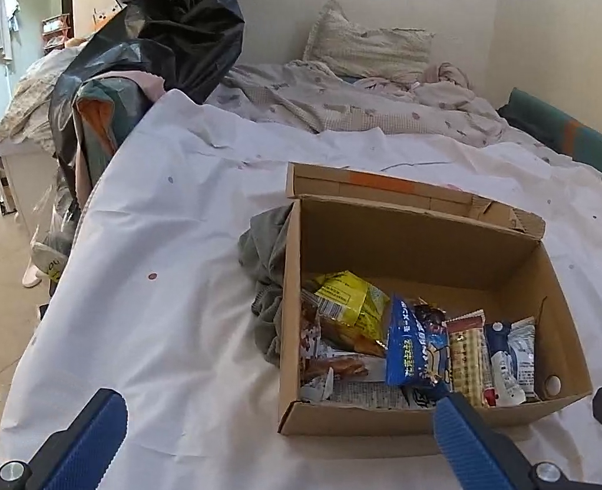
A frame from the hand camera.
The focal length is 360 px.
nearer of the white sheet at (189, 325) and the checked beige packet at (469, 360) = checked beige packet
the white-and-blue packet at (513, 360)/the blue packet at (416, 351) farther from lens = white-and-blue packet
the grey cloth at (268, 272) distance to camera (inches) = 15.4
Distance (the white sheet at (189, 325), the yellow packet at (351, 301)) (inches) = 6.5
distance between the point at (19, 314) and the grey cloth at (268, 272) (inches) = 41.2
